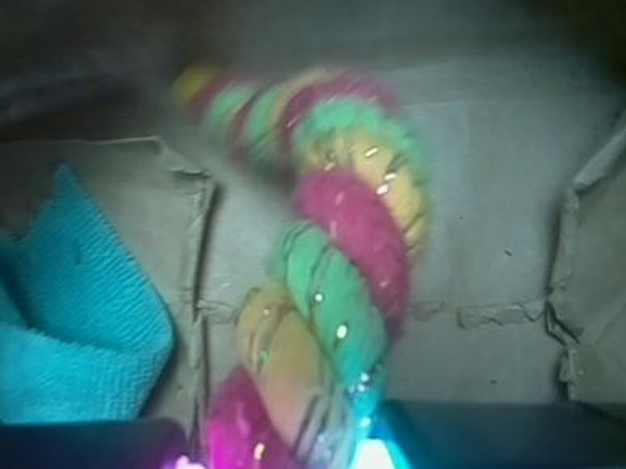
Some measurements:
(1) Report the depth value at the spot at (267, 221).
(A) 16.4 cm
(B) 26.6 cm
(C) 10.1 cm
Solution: A
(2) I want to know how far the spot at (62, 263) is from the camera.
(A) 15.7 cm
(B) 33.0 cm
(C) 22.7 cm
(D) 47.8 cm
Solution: A
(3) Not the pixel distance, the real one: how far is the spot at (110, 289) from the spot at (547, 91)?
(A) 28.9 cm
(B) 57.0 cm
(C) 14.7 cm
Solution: C
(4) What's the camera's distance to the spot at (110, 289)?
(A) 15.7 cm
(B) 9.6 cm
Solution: A
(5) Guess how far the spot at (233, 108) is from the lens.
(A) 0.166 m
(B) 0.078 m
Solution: A
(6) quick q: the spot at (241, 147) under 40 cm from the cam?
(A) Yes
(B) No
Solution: A
